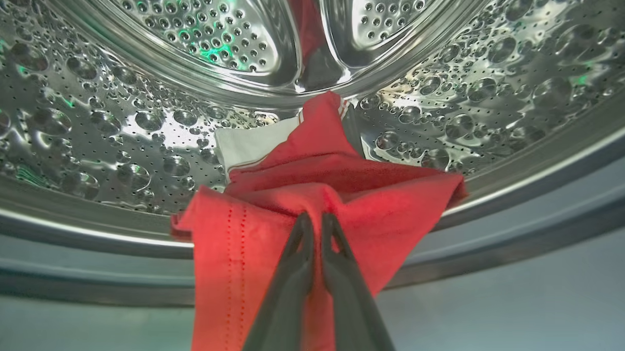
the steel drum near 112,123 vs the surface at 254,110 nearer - The steel drum near 112,123.
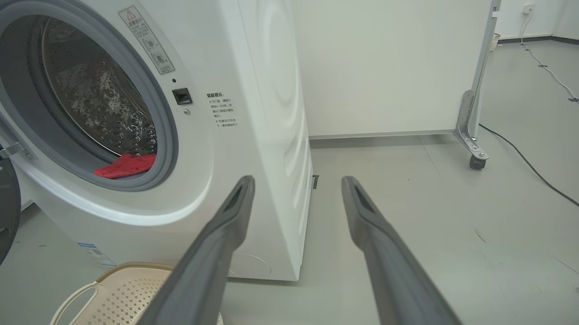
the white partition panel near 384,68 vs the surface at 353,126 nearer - The white partition panel near 384,68.
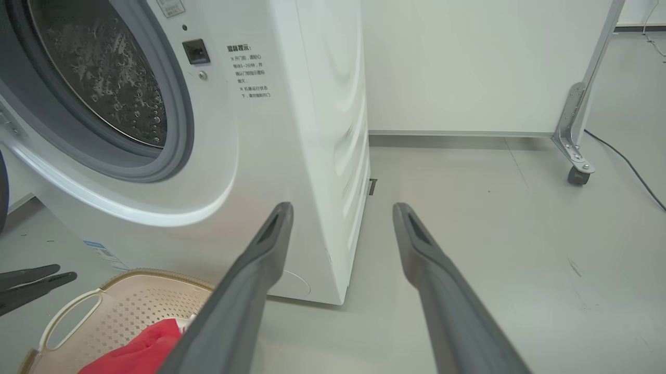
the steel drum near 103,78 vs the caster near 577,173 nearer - The steel drum.
